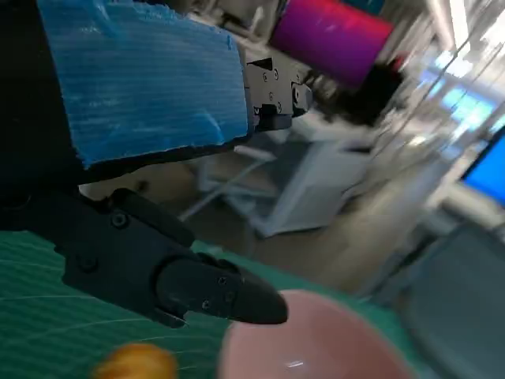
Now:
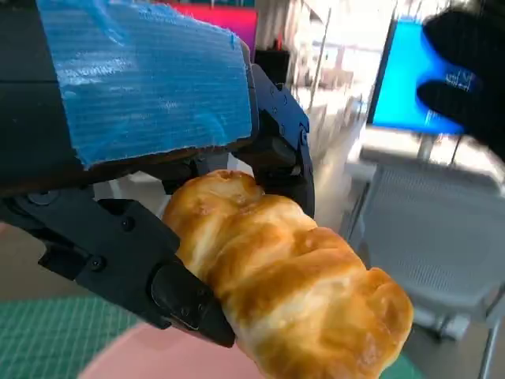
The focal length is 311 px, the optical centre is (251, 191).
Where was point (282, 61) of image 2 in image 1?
[392, 81]
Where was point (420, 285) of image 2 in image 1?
[448, 350]
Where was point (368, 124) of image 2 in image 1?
[462, 179]
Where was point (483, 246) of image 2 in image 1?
out of view
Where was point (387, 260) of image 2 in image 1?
[425, 314]
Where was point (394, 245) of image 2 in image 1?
[439, 303]
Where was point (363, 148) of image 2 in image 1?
[446, 201]
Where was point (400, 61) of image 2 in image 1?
out of view
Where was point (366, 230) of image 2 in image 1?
[417, 277]
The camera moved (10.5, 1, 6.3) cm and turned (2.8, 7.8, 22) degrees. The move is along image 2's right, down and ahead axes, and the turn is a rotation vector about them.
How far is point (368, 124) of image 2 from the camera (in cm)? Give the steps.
Match in image 1: (462, 179)
Lens distortion: small
With the camera's turn undone = (462, 179) rotated by (-2.8, -7.8, -22) degrees = (390, 130)
Parallax in x = 390 - 368 = 22 px
Pixels from centre = 390 - 251 = 139 px
Depth = (focal length × move right - pixels from centre × move ahead) / parallax = (311 × 10.5 - 139 × 6.3) / 22 = (3265.5 - 875.7) / 22 = 2389.8 / 22 = 108.6 cm
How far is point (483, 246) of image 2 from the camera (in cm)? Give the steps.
Match in image 1: out of view, so can't triangulate
Depth ≈ 84.4 cm
